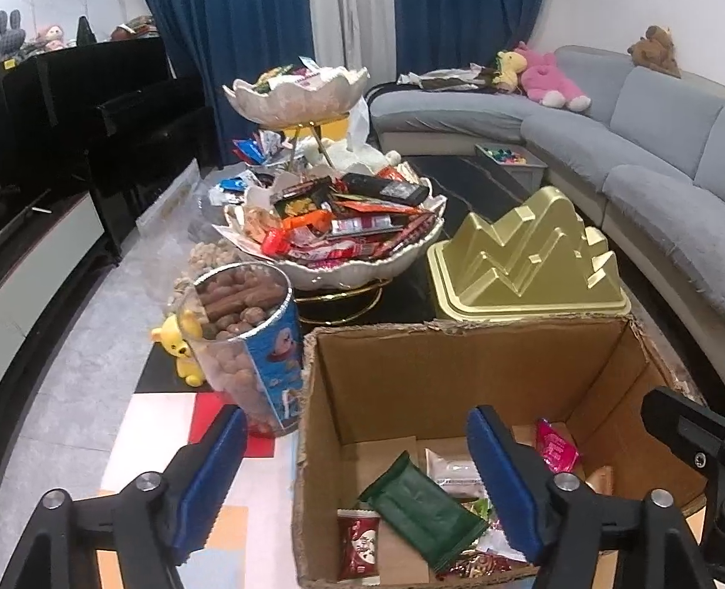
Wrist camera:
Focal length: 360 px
**Is the open cardboard box at pixel (454, 362) nearer than 40 centimetres to the camera or not?
Options: Yes | No**
Yes

**Is the pink packet at pixel (555, 447) nearer than 10 centimetres to the camera or not?
Options: No | Yes**
No

**Is the green packet at pixel (422, 510) nearer than 40 centimetres to the camera or not?
Options: Yes | No**
Yes

**Is the gold mountain-shaped tin at pixel (530, 263) nearer than 49 centimetres to the camera or not?
Options: No | Yes**
Yes

**Is the spot at pixel (545, 203) nearer than 10 centimetres to the camera or not?
Options: Yes | No**
No

**Is the spot at pixel (104, 162) nearer than 310 centimetres to the camera or not?
Options: Yes | No**
Yes

**Distance of the spot at pixel (299, 30) from the lens?
Options: 107 centimetres | 187 centimetres | 62 centimetres**
187 centimetres

